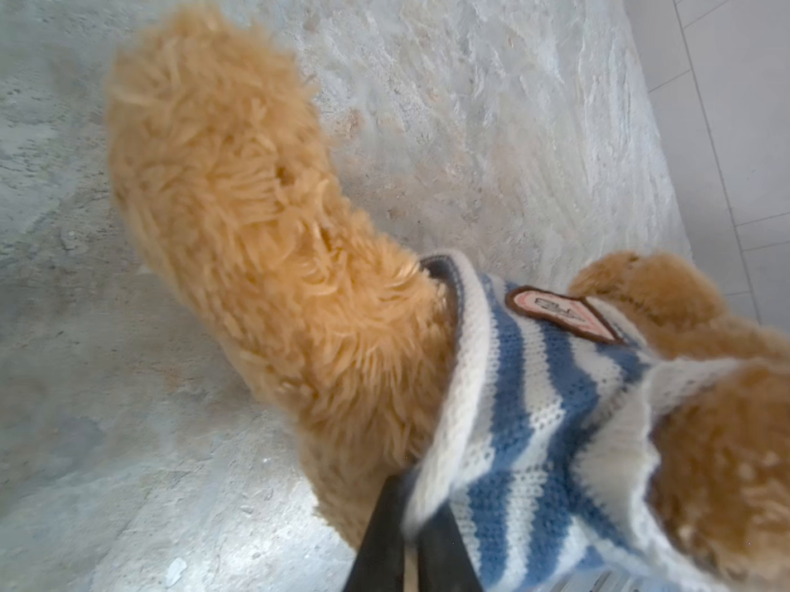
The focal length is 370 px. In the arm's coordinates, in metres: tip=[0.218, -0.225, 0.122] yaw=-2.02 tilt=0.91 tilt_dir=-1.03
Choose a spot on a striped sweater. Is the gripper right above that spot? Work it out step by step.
Striped sweater: pixel (541, 458)
Going straight down, the gripper lands at: (270, 441)
Gap right in the image ≈ 0.023 m
Gap up in the image ≈ 0.009 m, after correcting for the viewing angle (in raw pixels, the point is below the landing spot)
Image right, in the arm's axes = (cos(yaw), sin(yaw)) = (cos(-2.02), sin(-2.02)) = (-0.434, -0.901)
Image up, in the arm's axes = (-sin(yaw), cos(yaw)) = (0.901, -0.434)
Move = gap right × image right + gap up × image up = 0.023 × (-0.434, -0.901) + 0.009 × (0.901, -0.434) = (-0.002, -0.025) m
Goal = tip + move = (0.218, -0.225) + (-0.002, -0.025) = (0.216, -0.250) m
Length of the move = √((-0.002)² + (-0.025)²) = 0.025 m
Lined up (within 0.02 m)? 0.025 ≥ 0.02, so no
